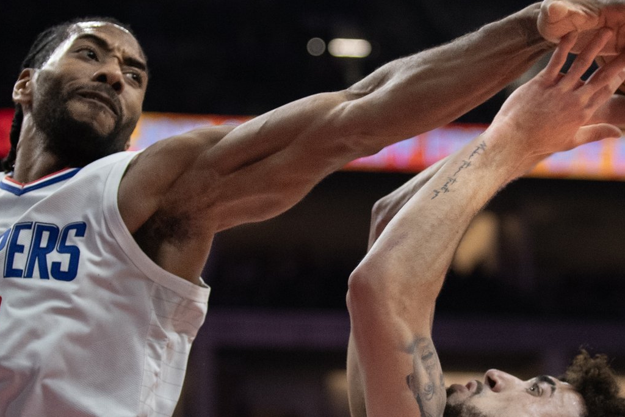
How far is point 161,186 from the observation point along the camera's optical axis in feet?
11.7

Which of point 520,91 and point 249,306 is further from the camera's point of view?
point 249,306

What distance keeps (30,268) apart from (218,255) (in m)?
22.3

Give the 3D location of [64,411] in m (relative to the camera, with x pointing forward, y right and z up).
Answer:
(3.36, -0.54, -0.44)

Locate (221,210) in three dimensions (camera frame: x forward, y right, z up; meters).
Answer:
(3.58, -0.21, -0.01)

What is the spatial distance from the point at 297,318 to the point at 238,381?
205cm

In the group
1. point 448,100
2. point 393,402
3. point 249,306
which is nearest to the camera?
point 393,402

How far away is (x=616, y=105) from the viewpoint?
12.3 feet

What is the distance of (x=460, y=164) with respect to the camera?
3118mm

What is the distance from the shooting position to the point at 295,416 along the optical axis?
24818 mm

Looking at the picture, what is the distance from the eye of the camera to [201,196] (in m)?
3.58

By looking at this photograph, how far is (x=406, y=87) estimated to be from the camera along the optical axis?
11.2ft

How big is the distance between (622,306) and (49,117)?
21376 mm

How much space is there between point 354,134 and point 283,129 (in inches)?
6.6

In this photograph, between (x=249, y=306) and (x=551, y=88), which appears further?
(x=249, y=306)

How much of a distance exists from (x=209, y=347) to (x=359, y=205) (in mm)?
3897

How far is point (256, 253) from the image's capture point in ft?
86.8

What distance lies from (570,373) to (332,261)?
74.4 feet

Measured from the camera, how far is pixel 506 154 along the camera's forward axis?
3.20 metres

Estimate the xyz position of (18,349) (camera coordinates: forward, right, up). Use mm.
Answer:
(3369, -647, -309)

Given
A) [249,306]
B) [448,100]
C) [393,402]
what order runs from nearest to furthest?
[393,402] < [448,100] < [249,306]

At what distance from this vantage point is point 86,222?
3553mm
